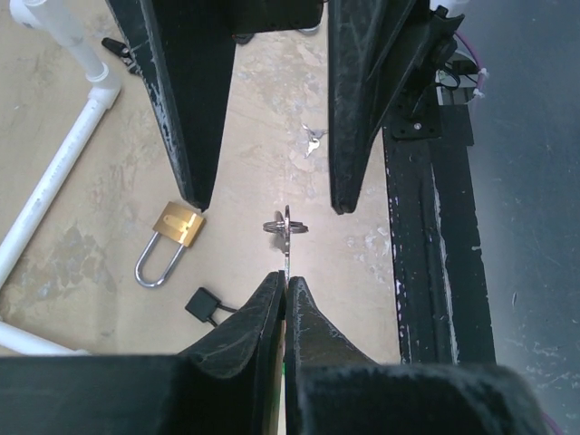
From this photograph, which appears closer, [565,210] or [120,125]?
[565,210]

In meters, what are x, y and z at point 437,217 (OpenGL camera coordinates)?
(0.194, 0.001, -0.503)

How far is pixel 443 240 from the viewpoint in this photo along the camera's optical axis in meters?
0.492

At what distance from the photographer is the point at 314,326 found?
9.2 cm

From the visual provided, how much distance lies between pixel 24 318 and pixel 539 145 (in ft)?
2.391

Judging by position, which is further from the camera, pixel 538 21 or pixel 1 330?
pixel 538 21

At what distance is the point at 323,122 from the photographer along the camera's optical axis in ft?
1.860

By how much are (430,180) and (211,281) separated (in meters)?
0.322

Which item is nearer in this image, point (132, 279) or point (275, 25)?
point (275, 25)

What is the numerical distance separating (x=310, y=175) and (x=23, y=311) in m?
0.420

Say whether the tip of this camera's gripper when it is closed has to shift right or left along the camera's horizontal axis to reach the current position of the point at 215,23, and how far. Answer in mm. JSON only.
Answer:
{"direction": "left", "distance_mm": 26}

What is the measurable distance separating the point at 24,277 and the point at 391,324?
48.9 centimetres

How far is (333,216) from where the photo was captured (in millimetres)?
524

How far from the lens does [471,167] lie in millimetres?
520

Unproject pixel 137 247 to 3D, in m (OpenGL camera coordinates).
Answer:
(-0.205, -0.041, -0.533)

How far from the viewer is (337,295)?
49.1 cm

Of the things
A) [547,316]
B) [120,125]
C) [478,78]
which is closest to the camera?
[547,316]

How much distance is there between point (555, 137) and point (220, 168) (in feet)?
1.544

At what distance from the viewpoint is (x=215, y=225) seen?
1.749 feet

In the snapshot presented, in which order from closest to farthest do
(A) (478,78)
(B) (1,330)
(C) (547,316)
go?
(C) (547,316), (B) (1,330), (A) (478,78)

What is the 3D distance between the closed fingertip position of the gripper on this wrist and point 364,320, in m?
0.359

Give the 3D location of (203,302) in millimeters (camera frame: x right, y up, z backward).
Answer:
(-106, -105, -484)

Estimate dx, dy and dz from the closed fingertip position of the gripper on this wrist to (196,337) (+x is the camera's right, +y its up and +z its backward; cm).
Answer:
(-11.6, -12.5, -34.2)

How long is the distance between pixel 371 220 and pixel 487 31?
356 millimetres

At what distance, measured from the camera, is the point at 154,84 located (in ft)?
0.390

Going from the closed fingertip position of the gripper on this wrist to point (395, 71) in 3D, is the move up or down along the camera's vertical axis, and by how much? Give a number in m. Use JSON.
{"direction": "up", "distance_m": 0.077}

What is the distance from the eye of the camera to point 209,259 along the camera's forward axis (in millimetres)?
520
